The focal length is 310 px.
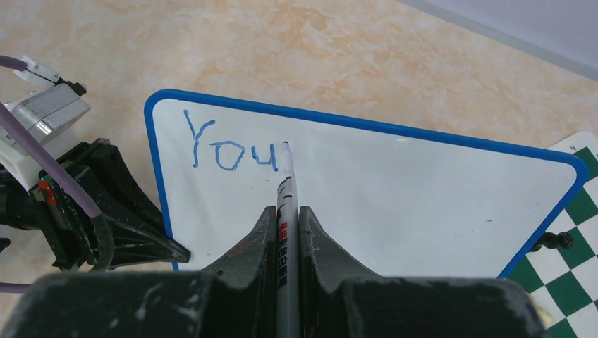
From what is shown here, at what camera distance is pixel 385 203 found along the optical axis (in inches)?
8.86

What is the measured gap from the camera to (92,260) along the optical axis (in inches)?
10.45

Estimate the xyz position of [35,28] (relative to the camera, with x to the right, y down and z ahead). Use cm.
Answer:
(-35.6, -19.3, 40.8)

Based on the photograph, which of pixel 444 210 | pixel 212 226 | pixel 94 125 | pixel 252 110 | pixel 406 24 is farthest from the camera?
pixel 406 24

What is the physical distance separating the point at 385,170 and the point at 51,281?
195 millimetres

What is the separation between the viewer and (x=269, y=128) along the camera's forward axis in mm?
202

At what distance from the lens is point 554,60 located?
410mm

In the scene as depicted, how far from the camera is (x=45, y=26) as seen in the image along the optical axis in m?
0.409

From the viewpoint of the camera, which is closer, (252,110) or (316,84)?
(252,110)

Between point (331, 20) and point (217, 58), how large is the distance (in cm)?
16.4

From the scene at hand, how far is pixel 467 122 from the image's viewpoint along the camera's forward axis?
38.7 cm

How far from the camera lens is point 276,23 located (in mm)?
417

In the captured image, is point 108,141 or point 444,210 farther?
point 108,141

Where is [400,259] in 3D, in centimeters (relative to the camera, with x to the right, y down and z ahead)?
(8.5, 7.5, 25.6)

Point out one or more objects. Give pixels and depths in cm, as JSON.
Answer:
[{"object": "white marker", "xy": [286, 186], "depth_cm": 14.8}]

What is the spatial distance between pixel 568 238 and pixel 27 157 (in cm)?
47.0

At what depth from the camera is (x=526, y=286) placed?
1.119 feet

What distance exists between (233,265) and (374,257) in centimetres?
20.7
